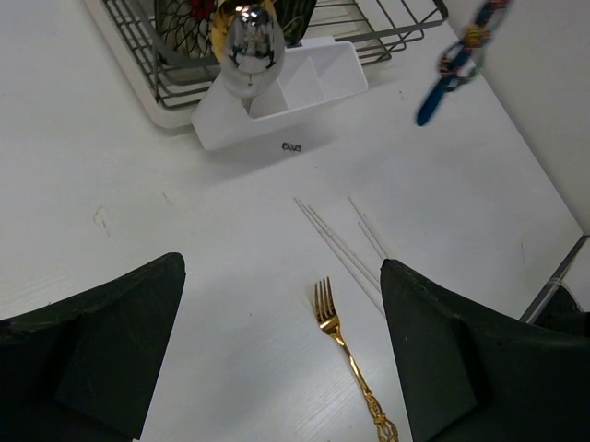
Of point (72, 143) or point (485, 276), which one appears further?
point (485, 276)

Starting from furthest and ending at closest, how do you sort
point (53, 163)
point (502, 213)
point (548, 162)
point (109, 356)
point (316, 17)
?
point (548, 162) > point (502, 213) > point (316, 17) > point (53, 163) > point (109, 356)

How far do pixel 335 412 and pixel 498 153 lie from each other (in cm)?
58.0

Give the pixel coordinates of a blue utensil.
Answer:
(433, 97)

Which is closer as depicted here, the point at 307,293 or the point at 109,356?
the point at 109,356

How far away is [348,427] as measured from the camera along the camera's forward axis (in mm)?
378

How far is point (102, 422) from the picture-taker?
0.089m

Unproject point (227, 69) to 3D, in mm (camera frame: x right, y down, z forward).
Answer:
(-42, -96, 224)

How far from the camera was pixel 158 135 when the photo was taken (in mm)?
388

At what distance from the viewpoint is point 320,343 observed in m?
0.394

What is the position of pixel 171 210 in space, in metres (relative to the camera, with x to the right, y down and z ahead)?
(-0.126, -0.014, 0.369)

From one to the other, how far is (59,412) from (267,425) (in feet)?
1.015

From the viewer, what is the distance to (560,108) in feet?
2.299

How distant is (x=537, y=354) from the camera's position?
2.10 inches

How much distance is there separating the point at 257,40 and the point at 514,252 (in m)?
0.587

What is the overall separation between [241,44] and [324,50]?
0.161 m

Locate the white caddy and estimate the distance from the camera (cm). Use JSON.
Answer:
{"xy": [230, 124], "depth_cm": 30.7}

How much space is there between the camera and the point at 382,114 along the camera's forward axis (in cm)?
57.2

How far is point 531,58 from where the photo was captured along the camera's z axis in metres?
0.706
